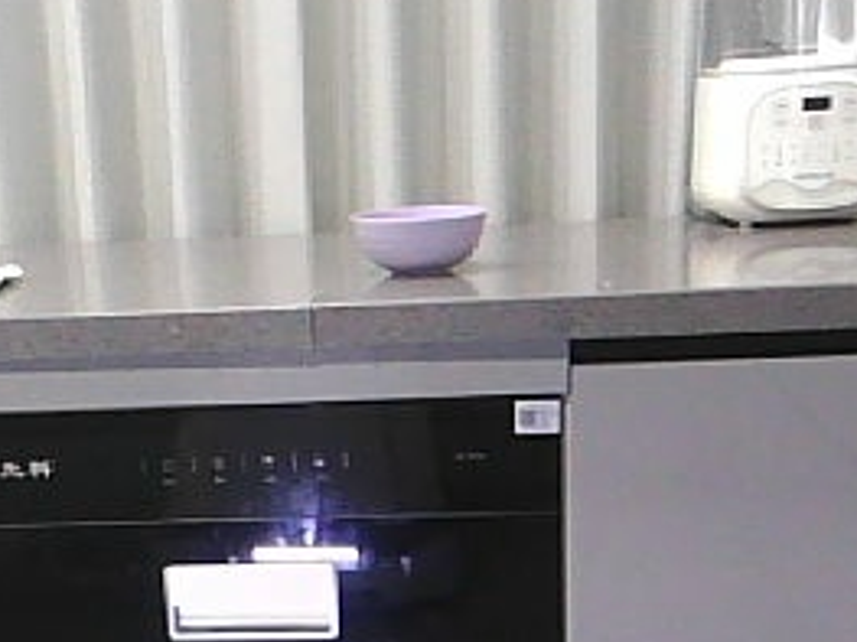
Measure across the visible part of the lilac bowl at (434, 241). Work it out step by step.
Actual span ≈ 11.9 cm
Endpoints: (356, 241), (480, 241)
Span in the image = 480 − 356 = 124 px
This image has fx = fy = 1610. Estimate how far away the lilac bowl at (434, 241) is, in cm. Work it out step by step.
Distance = focal length × actual span / span in the image = 1610 × 11.9 / 124 = 154.5 cm
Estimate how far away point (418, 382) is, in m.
1.444
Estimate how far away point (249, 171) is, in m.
2.056
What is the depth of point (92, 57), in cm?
200.4
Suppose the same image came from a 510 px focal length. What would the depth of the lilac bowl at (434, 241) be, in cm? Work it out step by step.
Distance = focal length × actual span / span in the image = 510 × 11.9 / 124 = 48.9 cm
